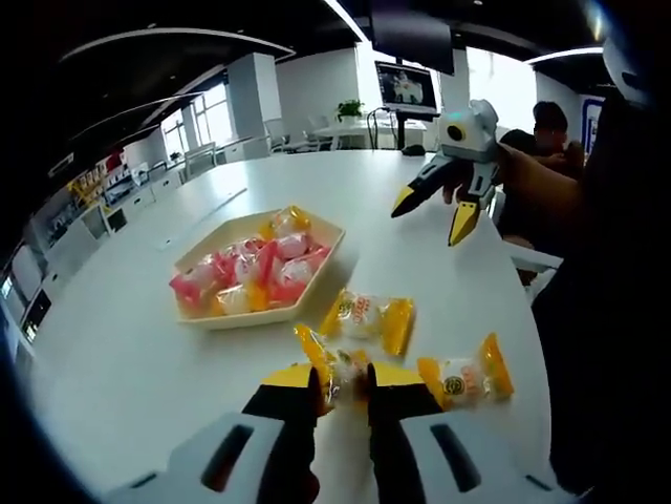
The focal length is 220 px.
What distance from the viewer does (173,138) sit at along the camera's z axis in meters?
4.03

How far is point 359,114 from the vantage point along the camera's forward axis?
245.5 cm

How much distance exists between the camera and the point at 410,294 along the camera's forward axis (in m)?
0.20

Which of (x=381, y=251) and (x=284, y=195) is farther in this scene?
(x=284, y=195)

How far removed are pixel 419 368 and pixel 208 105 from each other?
6.23 meters

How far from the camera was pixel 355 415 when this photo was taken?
11.9 cm

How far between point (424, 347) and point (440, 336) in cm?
1.8

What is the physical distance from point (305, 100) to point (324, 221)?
4.68 metres

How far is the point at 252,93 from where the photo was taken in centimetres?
298.0

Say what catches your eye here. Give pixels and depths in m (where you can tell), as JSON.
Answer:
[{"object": "yellow-wrapped marshmallow", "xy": [339, 360], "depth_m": 0.096}, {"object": "screen", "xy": [409, 85], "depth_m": 0.772}, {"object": "white table", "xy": [126, 357]}, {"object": "hexagonal bowl", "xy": [261, 318], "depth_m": 0.162}, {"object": "seated person", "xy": [549, 130]}]

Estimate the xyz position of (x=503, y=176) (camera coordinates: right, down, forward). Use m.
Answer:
(0.226, -0.111, 0.235)

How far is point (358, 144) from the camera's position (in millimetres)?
2368

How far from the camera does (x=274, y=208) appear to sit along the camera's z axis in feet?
1.32

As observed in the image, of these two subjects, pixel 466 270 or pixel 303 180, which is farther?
pixel 303 180

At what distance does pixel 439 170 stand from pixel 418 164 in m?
0.37

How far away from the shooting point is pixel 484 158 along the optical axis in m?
0.21

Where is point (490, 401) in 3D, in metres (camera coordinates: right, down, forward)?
(0.105, 0.103, 0.105)

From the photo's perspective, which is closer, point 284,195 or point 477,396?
point 477,396
